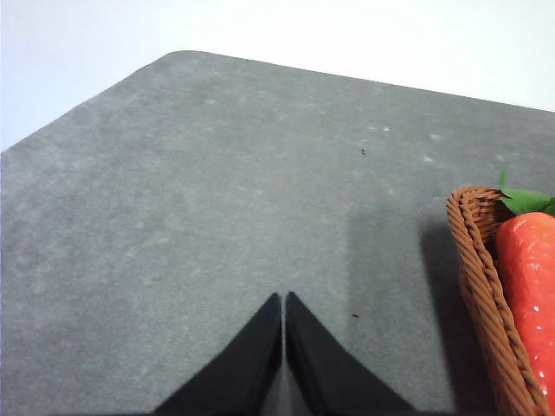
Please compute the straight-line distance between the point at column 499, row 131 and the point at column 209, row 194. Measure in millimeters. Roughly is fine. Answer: About 456 millimeters.
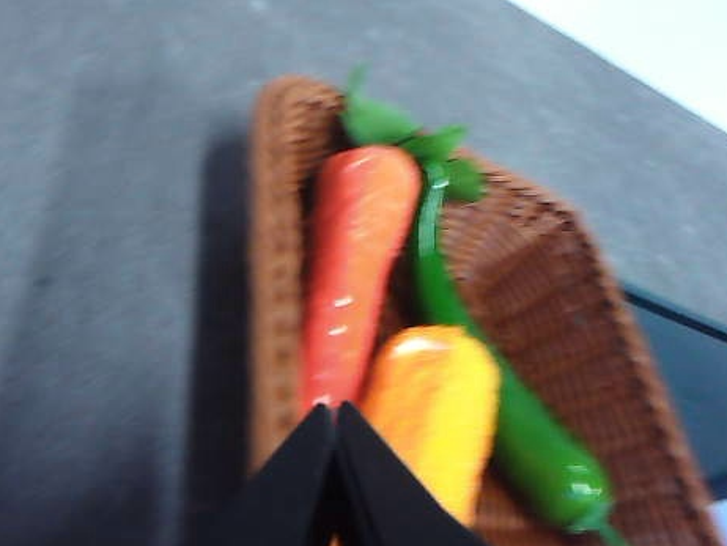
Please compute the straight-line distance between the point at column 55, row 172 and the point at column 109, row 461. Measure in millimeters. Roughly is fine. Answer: About 123 millimeters.
